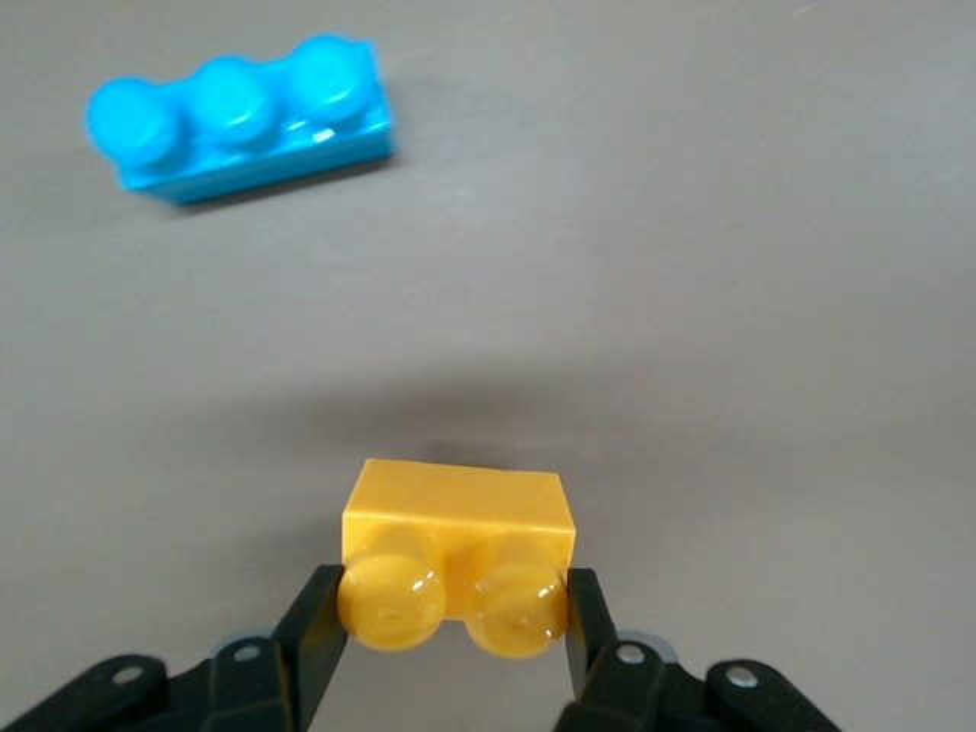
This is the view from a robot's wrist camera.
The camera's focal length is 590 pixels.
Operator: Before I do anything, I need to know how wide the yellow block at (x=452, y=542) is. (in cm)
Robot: 6.1
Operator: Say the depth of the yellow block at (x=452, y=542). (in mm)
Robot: 157
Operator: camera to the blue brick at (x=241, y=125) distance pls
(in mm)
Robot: 189
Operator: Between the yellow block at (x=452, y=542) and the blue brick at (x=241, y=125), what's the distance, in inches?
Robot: 5.8
